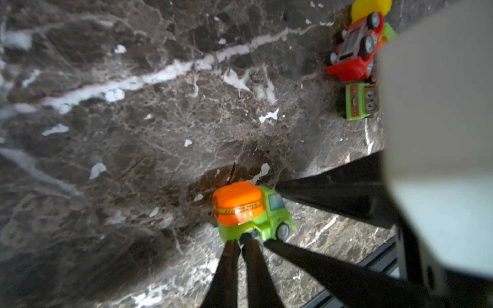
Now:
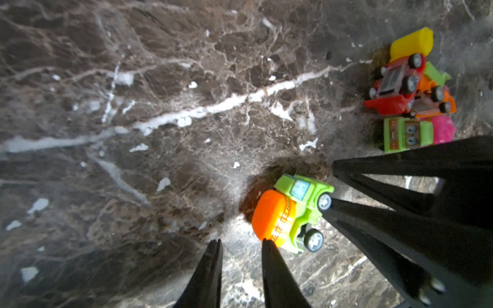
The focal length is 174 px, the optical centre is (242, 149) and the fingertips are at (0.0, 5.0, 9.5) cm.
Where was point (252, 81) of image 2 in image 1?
[198, 44]
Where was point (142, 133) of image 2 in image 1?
[57, 111]
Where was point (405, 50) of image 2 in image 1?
[364, 9]
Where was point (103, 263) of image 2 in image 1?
[29, 268]
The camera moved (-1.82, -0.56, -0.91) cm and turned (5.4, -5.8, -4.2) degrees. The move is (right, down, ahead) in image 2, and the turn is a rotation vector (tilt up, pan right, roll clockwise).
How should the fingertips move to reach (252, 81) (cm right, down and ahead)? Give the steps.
Match in image 1: (198, 44)
Lens distortion: small
Corrected for the turn = (198, 44) rotated by (-5.4, 5.8, 4.2) degrees = (225, 65)
Shift in x = 225 − 252 = -27 px
Pixels from centre = 225 − 242 = -17 px
Depth = (focal length × move right − pixels from centre × move ahead) / shift = (174 × (-1.82) − (-17) × (-0.91)) / (-27) = (-316.68 − 15.47) / (-27) = -332.15 / (-27) = 12.3 cm
Right of the camera ≈ 0.7 cm
Down from the camera ≈ -4.5 cm
From the fingertips = (right, down, depth) − fingertips = (0.7, -4.5, 12.3) − (0.0, 5.0, 9.5) = (0.7, -9.5, 2.8) cm
Is that point where the fingertips would close? no
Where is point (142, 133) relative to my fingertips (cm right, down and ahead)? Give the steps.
Match in image 1: (57, 111)
Lens distortion: small
Corrected for the turn = (57, 111) rotated by (-5.4, 5.8, 4.2) degrees = (96, 119)
Shift in x = 96 − 142 = -46 px
Pixels from centre = 96 − 242 = -146 px
Depth = (focal length × move right − pixels from centre × move ahead) / shift = (174 × (-1.82) − (-146) × (-0.91)) / (-46) = (-316.68 − 132.86) / (-46) = -449.54 / (-46) = 9.8 cm
Right of the camera = (x − centre x) × depth / focal length = (142 − 242) × 9.8 / 174 = -5.6 cm
Down from the camera = (y − centre y) × depth / focal length = (133 − 149) × 9.8 / 174 = -0.9 cm
From the fingertips = (right, down, depth) − fingertips = (-5.6, -0.9, 9.8) − (0.0, 5.0, 9.5) = (-5.6, -5.9, 0.3) cm
Is that point where the fingertips would close? no
